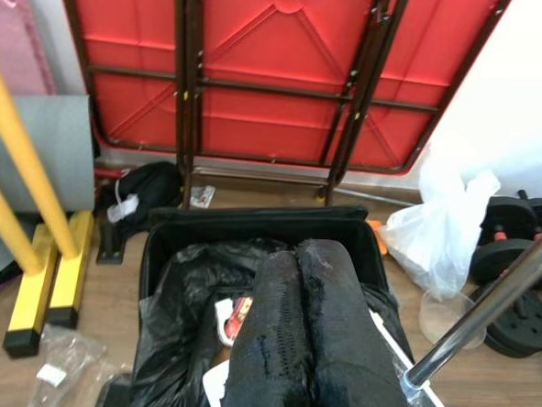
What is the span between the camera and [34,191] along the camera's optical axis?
2.413 feet

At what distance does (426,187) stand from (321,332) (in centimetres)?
106.7

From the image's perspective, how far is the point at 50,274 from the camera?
0.89m

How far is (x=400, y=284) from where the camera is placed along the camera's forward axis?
1.04 m

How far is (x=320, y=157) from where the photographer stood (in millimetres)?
994

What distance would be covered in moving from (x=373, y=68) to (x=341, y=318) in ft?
2.56

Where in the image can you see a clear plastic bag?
(445, 224)

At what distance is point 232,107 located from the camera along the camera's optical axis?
34.59 inches

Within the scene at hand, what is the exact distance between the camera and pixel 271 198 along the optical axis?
112.7 centimetres

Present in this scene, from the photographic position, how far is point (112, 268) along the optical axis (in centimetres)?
96.3

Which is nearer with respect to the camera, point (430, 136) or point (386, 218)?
point (430, 136)

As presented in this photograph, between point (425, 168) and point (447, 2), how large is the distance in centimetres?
45.0

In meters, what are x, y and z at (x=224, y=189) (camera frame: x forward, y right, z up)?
(1.130, -0.140, 0.043)

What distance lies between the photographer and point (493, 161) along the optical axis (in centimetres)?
112.5

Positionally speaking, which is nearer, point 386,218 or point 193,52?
point 193,52

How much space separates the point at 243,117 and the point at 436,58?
0.45 m

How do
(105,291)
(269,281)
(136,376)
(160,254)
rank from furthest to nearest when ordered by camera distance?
(105,291) > (160,254) > (136,376) > (269,281)

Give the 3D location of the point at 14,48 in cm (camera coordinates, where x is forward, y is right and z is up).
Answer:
(75.7, -51.8, 31.4)
